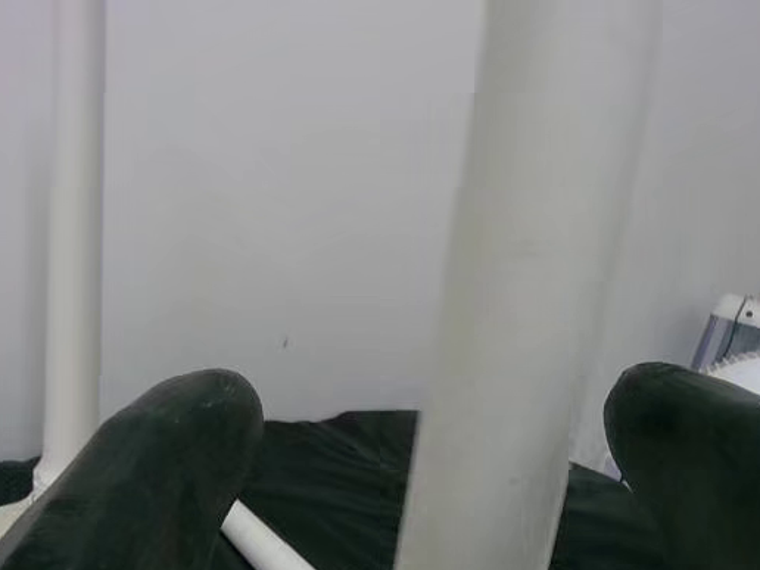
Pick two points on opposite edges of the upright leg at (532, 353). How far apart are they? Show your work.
Real span ≈ 2.2 cm
Edges: (438, 339), (591, 363)
Apparent span = sqrt((591 - 438)^2 + (363 - 339)^2) = 155 px
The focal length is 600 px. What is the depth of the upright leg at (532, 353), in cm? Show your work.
Depth = focal length * real span / apparent span = 600 * 2.2 / 155 = 8.5 cm
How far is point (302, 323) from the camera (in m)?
0.620
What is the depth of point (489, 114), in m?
0.076
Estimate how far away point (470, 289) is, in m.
0.081
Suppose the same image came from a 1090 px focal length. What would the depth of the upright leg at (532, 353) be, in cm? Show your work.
Depth = focal length * real span / apparent span = 1090 * 2.2 / 155 = 15.5 cm
